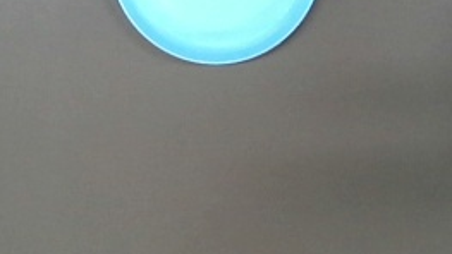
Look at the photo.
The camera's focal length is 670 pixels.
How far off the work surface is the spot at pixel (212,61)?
roughly 19 mm

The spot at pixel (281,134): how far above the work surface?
roughly 0 mm

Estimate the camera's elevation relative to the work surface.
roughly 605 mm

